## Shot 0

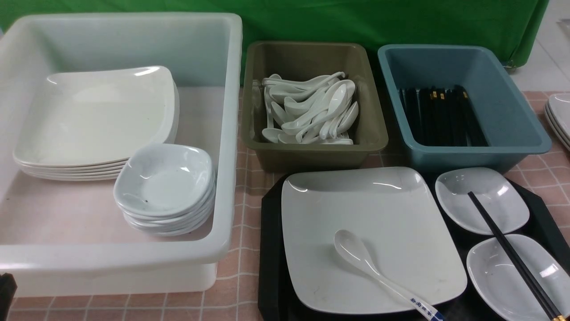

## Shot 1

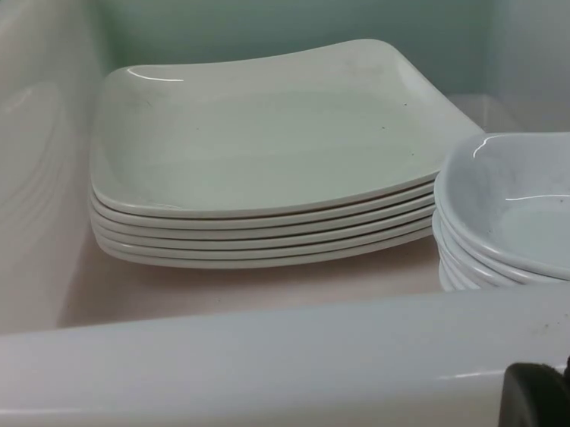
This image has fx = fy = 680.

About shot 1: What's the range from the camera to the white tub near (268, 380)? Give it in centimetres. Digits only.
13.0
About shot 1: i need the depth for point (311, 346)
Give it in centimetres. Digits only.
13.7
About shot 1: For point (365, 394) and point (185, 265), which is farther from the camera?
point (185, 265)
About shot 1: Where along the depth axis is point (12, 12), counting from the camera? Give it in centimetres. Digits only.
40.2
